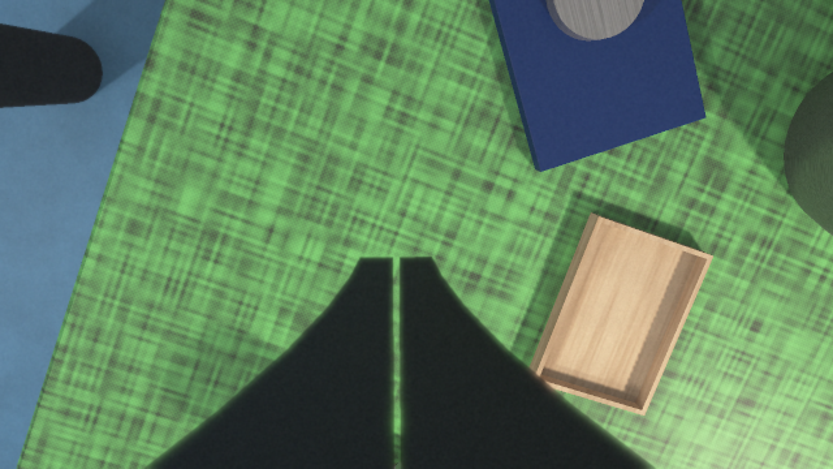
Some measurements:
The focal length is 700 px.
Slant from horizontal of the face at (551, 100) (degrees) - 0 deg
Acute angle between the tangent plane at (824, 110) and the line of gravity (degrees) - 11 deg
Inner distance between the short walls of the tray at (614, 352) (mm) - 77 millimetres
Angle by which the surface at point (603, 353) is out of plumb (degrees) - 90 deg
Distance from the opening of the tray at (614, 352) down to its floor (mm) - 8 millimetres
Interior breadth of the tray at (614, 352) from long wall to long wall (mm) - 54 millimetres
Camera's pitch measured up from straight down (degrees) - 13 deg
